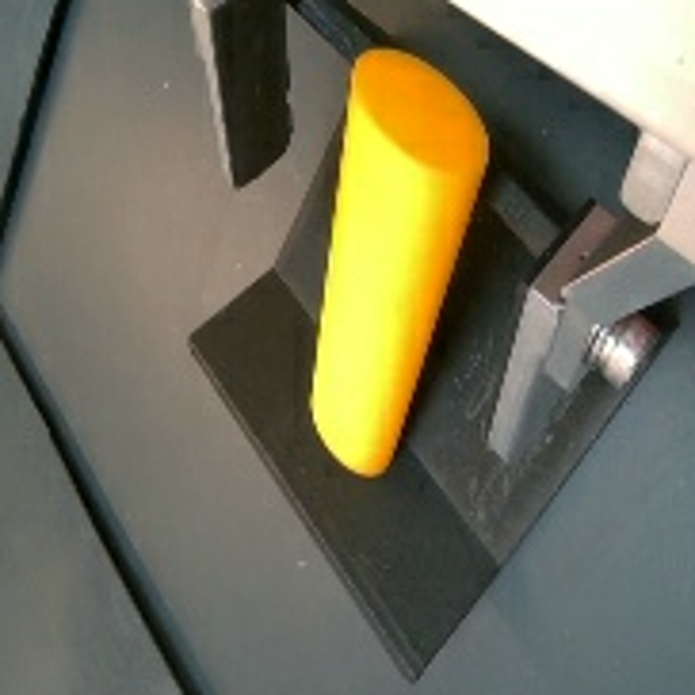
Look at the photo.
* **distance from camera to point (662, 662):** 17.3 cm.
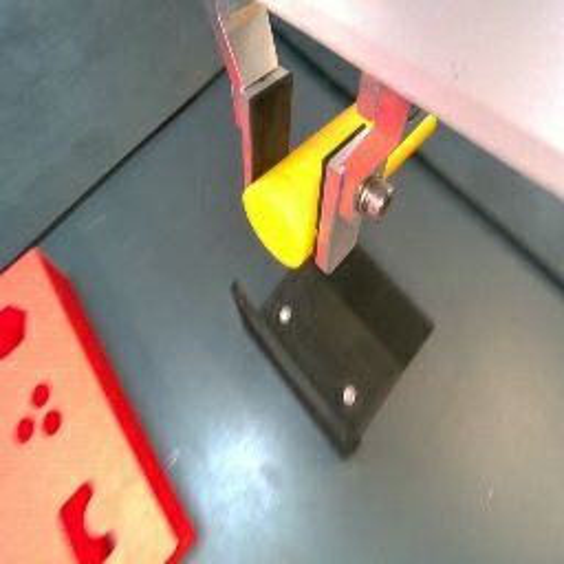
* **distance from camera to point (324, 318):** 31.0 cm.
